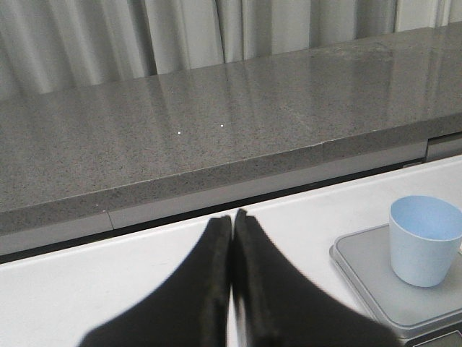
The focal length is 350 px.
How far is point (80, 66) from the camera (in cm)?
108.2
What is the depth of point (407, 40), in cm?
111.0
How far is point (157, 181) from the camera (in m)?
0.562
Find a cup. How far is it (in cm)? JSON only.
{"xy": [426, 224], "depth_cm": 40.9}
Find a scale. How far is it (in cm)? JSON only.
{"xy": [424, 316], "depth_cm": 37.6}
